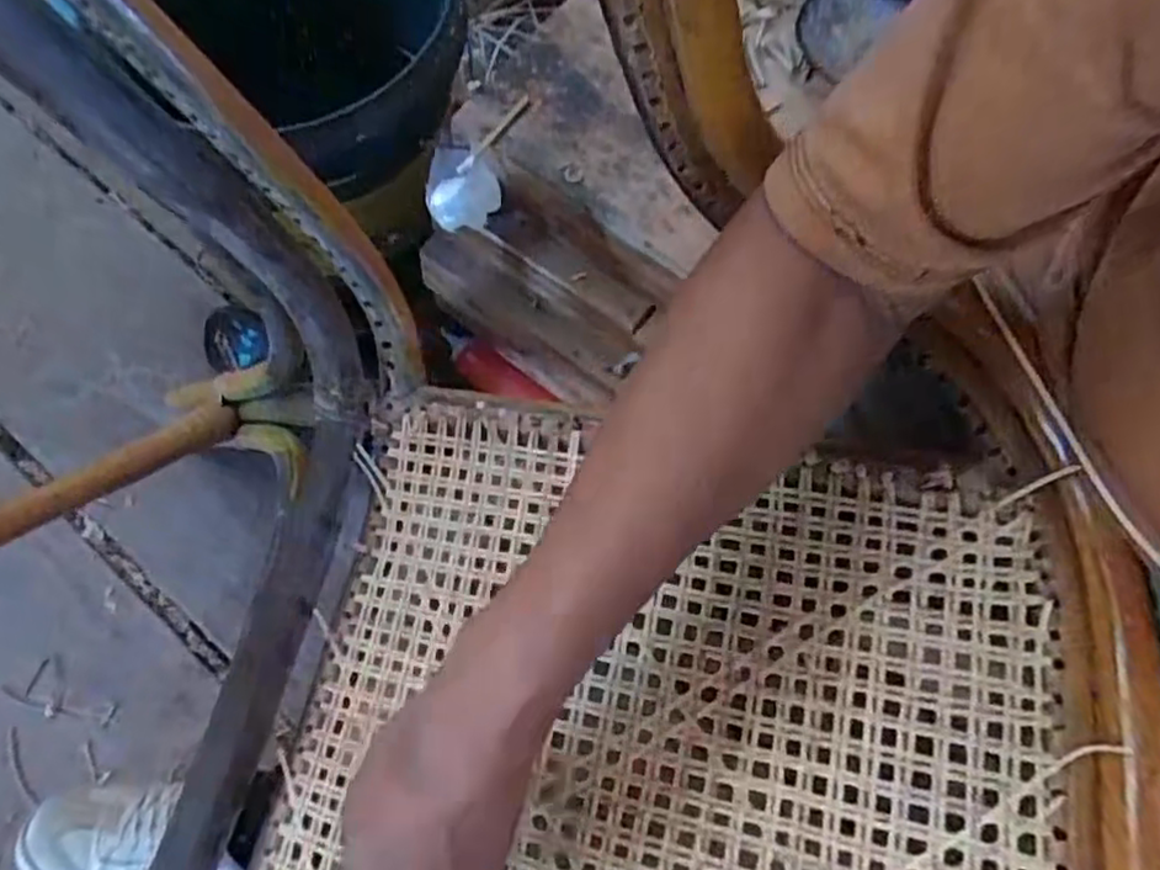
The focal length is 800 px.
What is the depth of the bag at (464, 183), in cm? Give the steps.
Endpoints: (454, 147), (454, 231)
Actual span ~ 6.2 cm
Span in the image = 231 - 147 = 84 px
Depth = focal length * actual span / span in the image = 800 * 6.2 / 84 = 59.0 cm
